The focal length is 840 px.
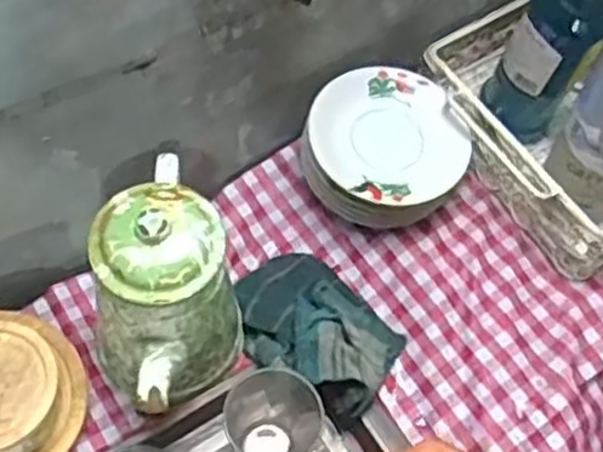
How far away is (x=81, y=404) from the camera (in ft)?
2.329

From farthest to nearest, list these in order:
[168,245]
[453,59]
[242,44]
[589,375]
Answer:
1. [453,59]
2. [589,375]
3. [242,44]
4. [168,245]

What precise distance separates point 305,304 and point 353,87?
0.216 meters

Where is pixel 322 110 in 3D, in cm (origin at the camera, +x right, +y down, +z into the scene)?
(1.9, -10.8, 78.8)

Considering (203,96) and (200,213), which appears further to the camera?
(203,96)

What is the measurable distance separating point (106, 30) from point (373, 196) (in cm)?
27.8

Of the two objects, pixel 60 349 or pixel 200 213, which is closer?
pixel 200 213

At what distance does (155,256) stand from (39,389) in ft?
0.485

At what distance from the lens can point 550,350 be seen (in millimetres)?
765

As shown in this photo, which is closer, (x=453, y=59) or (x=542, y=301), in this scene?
(x=542, y=301)

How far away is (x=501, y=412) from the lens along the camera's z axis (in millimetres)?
740

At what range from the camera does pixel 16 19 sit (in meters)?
0.532

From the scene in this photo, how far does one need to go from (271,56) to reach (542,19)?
23.8 centimetres

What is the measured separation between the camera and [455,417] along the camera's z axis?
74.9cm

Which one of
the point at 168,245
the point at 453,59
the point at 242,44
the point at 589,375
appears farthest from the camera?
the point at 453,59

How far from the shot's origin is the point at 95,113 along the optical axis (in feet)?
2.156

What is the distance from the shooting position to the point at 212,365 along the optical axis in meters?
0.711

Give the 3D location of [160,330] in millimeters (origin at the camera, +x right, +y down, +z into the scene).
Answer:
(-105, 78, 630)

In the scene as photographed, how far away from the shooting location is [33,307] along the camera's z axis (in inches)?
30.94

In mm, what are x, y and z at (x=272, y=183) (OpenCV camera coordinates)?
(-29, -43, 842)

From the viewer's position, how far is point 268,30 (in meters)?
0.706

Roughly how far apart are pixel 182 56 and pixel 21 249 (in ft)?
0.785

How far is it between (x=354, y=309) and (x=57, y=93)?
0.324 metres
